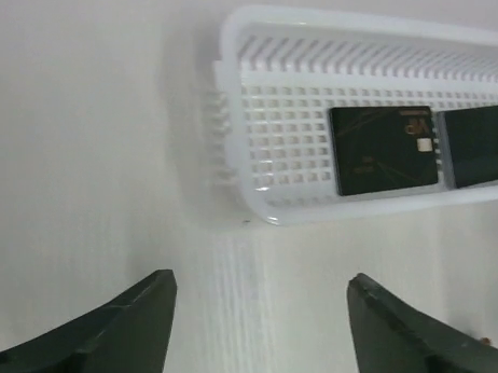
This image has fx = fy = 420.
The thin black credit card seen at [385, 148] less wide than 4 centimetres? No.
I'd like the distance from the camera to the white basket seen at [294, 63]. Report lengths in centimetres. About 25 centimetres.
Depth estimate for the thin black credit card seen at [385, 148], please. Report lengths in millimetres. About 268 millimetres.
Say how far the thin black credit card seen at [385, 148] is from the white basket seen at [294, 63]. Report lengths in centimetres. About 8 centimetres.
